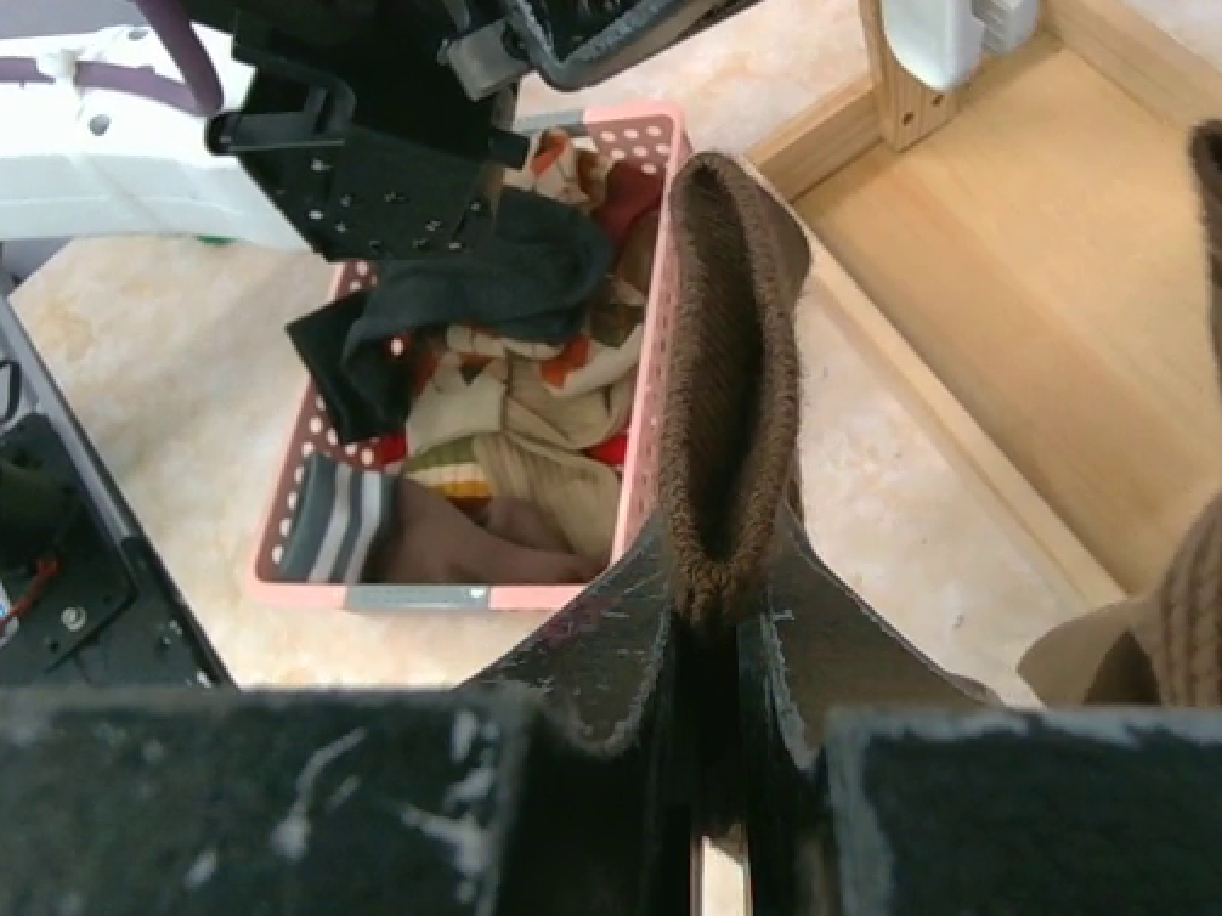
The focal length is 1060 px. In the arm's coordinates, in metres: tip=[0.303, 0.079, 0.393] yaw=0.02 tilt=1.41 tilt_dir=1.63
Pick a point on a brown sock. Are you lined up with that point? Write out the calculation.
Brown sock: pixel (734, 365)
Spot straight below the gripper: (954, 812)
Gap right in the image ≈ 0.011 m, after correcting for the viewing angle (in raw pixels, the point is left of the landing spot)
Gap up in the image ≈ -0.001 m
Image right, in the arm's axes = (cos(yaw), sin(yaw)) = (cos(0.02), sin(0.02)) = (1.000, 0.020)
Image up, in the arm's axes = (-sin(yaw), cos(yaw)) = (-0.020, 1.000)
Move = gap right × image right + gap up × image up = 0.011 × (1.000, 0.020) + (-0.001) × (-0.020, 1.000) = (0.011, -0.001) m
Goal = tip + move = (0.303, 0.079) + (0.011, -0.001) = (0.314, 0.078) m
Length of the move = √(0.011² + (-0.001)²) = 0.011 m
Lined up (within 0.02 m)? 0.011 < 0.02, so yes
